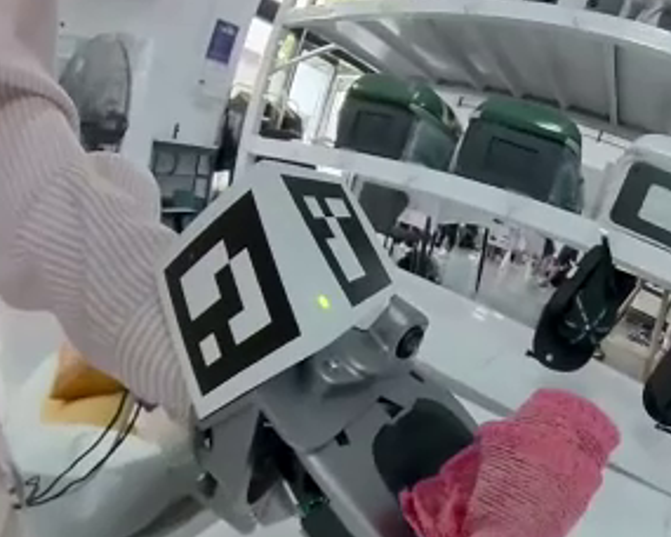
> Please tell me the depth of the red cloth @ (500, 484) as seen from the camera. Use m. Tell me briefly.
0.074 m.
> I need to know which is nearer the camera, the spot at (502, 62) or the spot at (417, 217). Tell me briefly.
the spot at (502, 62)
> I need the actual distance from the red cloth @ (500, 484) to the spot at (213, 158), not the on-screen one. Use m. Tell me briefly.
That's roughly 4.859 m.
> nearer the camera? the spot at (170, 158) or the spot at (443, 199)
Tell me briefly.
The spot at (443, 199) is in front.
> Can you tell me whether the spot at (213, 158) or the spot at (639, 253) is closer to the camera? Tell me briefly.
I'd say the spot at (639, 253).
